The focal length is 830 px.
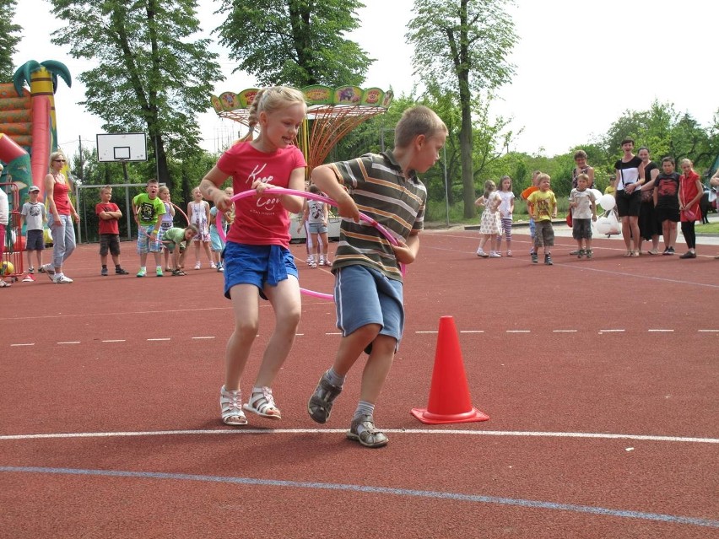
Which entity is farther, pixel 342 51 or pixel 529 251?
pixel 342 51

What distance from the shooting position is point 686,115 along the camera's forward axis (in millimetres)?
66812

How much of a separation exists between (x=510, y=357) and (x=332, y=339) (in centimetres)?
192

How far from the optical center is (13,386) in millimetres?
6293

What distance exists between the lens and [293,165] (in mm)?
5023

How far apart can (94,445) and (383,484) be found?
69.5 inches

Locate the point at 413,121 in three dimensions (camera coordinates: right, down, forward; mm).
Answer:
(294, -810, 4582)

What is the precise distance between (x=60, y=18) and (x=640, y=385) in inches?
1868

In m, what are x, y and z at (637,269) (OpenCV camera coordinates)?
(4.77, 0.00, 14.33)

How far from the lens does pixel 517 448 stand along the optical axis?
4297 millimetres

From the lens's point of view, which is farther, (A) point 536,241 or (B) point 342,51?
(B) point 342,51

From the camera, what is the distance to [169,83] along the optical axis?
47188 mm

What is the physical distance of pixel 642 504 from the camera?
11.2 feet

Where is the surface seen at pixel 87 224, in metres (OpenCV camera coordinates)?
(-14.23, -2.34, 43.66)

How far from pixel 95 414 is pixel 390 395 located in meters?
1.91

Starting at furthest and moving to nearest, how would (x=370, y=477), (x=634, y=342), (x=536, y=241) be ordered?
(x=536, y=241) > (x=634, y=342) > (x=370, y=477)

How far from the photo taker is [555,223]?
1497 inches

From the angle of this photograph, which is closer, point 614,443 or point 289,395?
point 614,443

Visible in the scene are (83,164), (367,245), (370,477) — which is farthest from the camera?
(83,164)

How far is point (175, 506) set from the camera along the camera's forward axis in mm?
3551

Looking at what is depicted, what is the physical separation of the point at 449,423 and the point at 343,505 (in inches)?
57.5

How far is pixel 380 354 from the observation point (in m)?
4.64

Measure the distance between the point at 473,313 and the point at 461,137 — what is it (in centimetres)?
3856
